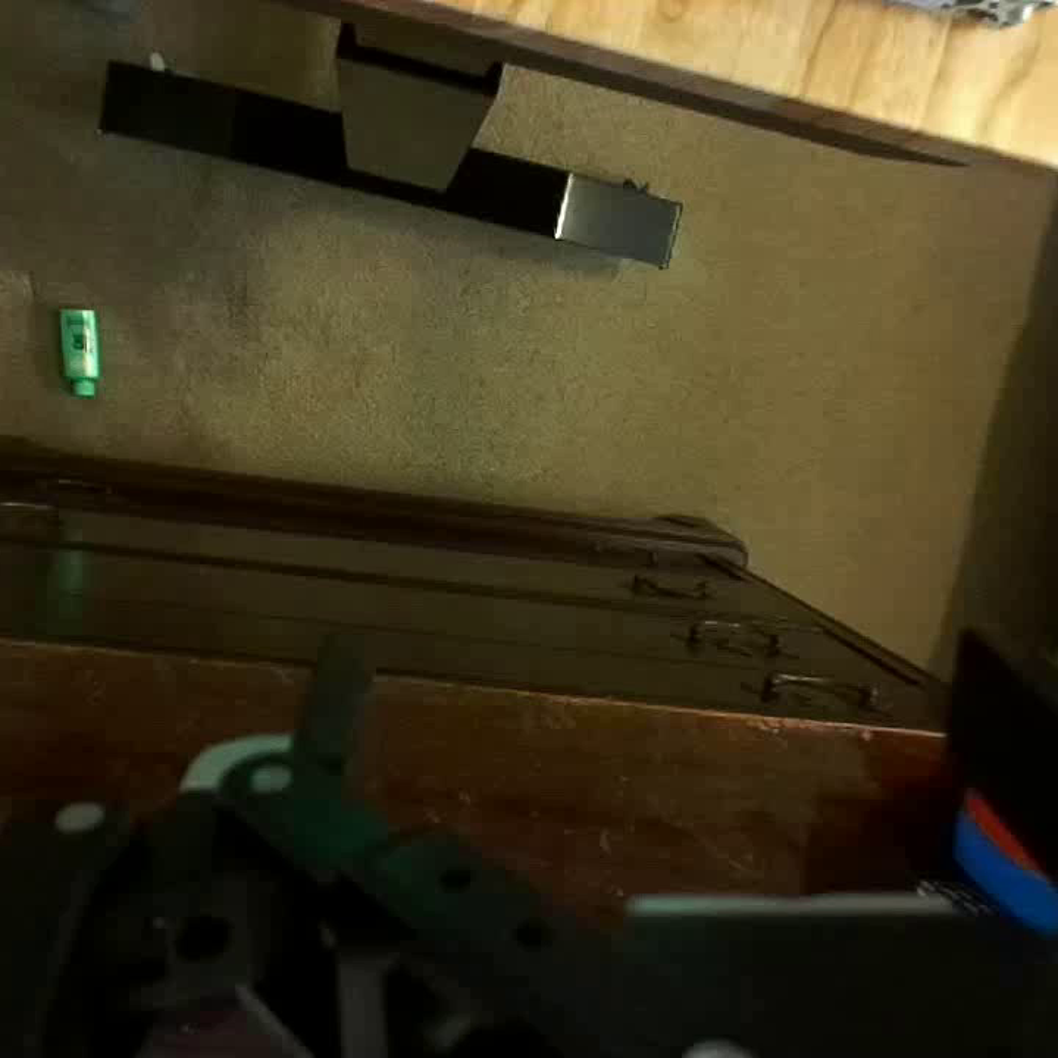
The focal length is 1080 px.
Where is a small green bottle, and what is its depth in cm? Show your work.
Location: (77, 318)
Edge pixels: (78, 308), (82, 398)
Span in the image = √((82 - 78)² + (398 - 308)²) = 90 px
Physical span ≈ 10.1 cm
Depth = focal length · physical span / span in the image = 1080 · 10.1 / 90 = 121.2 cm
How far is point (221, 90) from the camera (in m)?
1.128
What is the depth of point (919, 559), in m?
1.343
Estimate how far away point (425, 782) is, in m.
0.554
